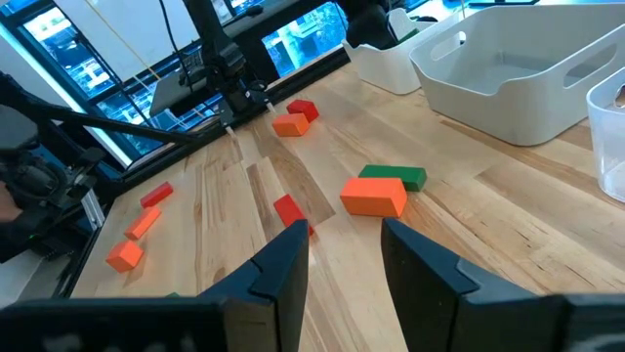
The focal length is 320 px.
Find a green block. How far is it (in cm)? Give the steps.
Location: (413, 176)
Opposite edges: (358, 175), (425, 180)
Size in pixels = √((425 − 358)² + (180 − 175)²) = 67 px
Actual size ≈ 7.7 cm
Depth = focal length × actual size ÷ size in pixels = 320 × 7.7 ÷ 67 = 36.8 cm
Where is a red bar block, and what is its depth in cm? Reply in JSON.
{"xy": [303, 107], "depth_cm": 58.9}
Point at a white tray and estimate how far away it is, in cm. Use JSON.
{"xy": [509, 84], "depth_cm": 27.7}
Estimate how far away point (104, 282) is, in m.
0.468
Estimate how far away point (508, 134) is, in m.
0.323
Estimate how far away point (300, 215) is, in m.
0.373
